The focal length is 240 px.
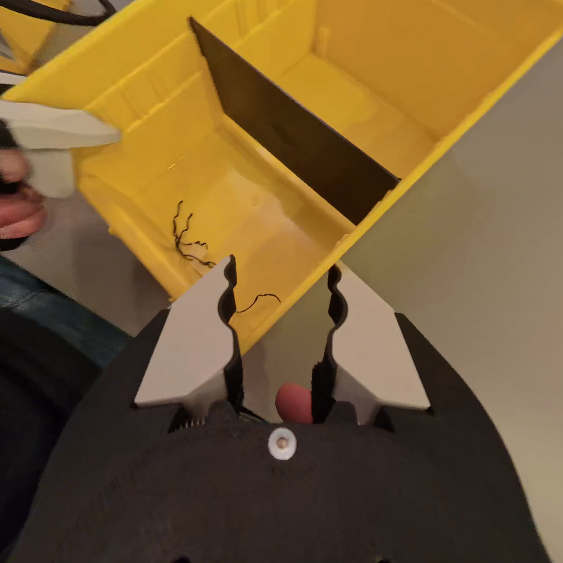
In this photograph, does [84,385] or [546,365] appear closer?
[546,365]

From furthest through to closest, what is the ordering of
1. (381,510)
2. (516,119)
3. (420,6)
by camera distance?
(516,119) > (420,6) > (381,510)

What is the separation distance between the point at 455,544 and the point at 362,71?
0.317m

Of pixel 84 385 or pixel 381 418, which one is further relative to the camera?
pixel 84 385

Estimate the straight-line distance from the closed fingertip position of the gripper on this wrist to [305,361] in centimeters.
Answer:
9.9

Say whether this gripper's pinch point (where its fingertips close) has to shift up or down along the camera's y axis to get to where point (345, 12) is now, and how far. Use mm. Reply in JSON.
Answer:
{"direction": "up", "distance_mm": 220}

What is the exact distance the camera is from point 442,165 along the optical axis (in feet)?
0.745

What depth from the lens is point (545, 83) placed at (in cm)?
23.7

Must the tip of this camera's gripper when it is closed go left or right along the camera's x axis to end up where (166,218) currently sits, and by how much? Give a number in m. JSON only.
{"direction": "left", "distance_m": 0.111}

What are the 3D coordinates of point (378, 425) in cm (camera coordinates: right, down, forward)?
(2.6, 3.9, 6.3)

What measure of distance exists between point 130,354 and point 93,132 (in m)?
0.169

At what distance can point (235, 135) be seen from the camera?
0.795ft

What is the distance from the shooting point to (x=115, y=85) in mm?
170

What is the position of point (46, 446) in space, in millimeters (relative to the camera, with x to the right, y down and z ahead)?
(-190, 134, 191)

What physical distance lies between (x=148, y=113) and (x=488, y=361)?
339 mm

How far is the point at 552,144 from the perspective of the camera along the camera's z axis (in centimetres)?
21.9

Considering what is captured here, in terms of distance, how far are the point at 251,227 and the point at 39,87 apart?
160mm

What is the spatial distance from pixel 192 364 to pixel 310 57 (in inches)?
12.66

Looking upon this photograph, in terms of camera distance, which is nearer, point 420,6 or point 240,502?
point 240,502

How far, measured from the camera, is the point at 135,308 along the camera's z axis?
0.230m

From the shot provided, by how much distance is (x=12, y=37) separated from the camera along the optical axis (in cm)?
30.1

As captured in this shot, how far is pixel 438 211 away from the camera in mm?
217

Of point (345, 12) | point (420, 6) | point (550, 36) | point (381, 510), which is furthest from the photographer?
point (345, 12)

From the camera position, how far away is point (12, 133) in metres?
0.135

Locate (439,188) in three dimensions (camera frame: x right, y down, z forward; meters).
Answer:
(0.149, -0.087, 0.222)

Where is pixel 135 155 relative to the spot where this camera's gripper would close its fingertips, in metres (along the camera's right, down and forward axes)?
(-0.129, -0.096, 0.056)

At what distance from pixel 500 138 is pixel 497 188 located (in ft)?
0.172
